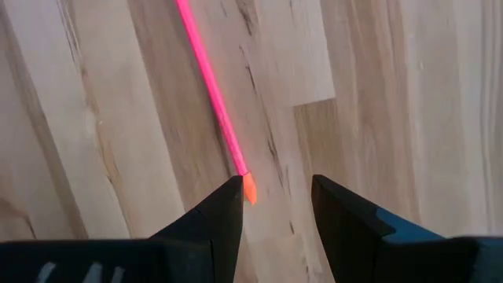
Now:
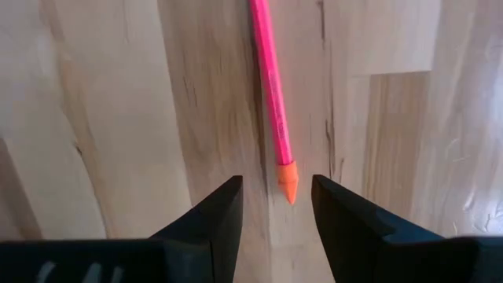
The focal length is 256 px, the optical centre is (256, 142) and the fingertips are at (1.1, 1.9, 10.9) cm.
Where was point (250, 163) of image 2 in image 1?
[220, 177]
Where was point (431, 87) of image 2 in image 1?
[338, 109]
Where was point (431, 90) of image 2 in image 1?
[340, 111]
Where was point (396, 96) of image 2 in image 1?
[315, 118]
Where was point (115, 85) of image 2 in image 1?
[129, 134]
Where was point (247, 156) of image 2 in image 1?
[217, 171]
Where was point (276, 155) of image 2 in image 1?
[236, 168]
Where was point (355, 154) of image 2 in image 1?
[295, 163]
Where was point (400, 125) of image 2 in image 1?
[323, 138]
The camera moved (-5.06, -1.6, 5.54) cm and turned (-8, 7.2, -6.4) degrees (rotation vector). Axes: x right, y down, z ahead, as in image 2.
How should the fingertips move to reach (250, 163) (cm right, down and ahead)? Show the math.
In image 1: (220, 177)
Lens distortion: small
Corrected for the turn = (220, 177) rotated by (8, -7.2, 6.4) degrees = (185, 135)
Disparity in x = 185 - 250 = -65 px
Pixels from centre = 185 - 256 = -71 px
Depth = (focal length * move right - pixels from centre * move ahead) / disparity = (256 * (-5.06) - (-71) * 5.54) / (-65) = (-1295.36 - (-393.34)) / (-65) = -902.02 / (-65) = 13.9 cm
Right of the camera = (x - centre x) * depth / focal length = (250 - 256) * 13.9 / 256 = -0.3 cm
Down from the camera = (y - centre y) * depth / focal length = (163 - 142) * 13.9 / 256 = 1.1 cm
Offset = (right, down, depth) - fingertips = (-0.3, 1.1, 13.9) - (1.1, 1.9, 10.9) = (-1.4, -0.8, 3.0) cm
Between the fingers? no
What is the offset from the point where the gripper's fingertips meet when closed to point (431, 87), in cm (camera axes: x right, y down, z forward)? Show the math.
In image 1: (338, 109)
Lens distortion: small
Corrected for the turn = (338, 109) rotated by (8, -7.2, 6.4) degrees = (310, 81)
Disparity in x = 310 - 431 = -121 px
Pixels from centre = 310 - 256 = 54 px
Depth = (focal length * move right - pixels from centre * move ahead) / disparity = (256 * (-5.06) - 54 * 5.54) / (-121) = (-1295.36 - 299.16) / (-121) = -1594.52 / (-121) = 13.2 cm
Right of the camera = (x - centre x) * depth / focal length = (431 - 256) * 13.2 / 256 = 9.0 cm
Down from the camera = (y - centre y) * depth / focal length = (87 - 142) * 13.2 / 256 = -2.8 cm
Offset = (right, down, depth) - fingertips = (9.0, -2.8, 13.2) - (1.1, 1.9, 10.9) = (7.9, -4.7, 2.3) cm
Between the fingers? no
